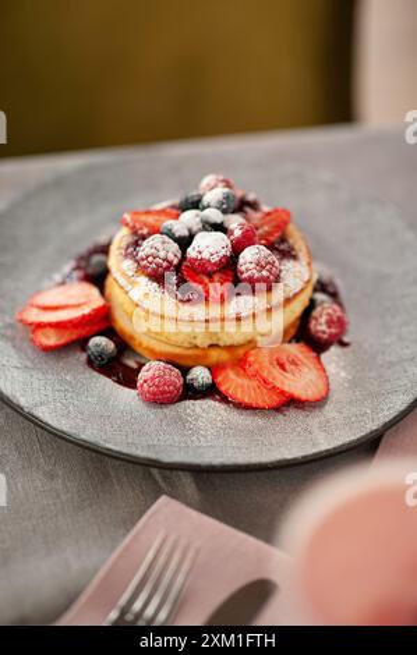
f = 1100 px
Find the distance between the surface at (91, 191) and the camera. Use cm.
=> Approximately 66.5 centimeters.
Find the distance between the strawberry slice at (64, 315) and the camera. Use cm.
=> Approximately 55.7 centimeters.
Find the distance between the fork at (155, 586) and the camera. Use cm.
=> Approximately 44.1 centimeters.
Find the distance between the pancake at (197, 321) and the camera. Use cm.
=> Approximately 54.5 centimeters.
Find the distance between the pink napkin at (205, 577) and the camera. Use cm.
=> Approximately 44.4 centimeters.
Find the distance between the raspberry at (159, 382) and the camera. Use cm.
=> Approximately 51.7 centimeters.
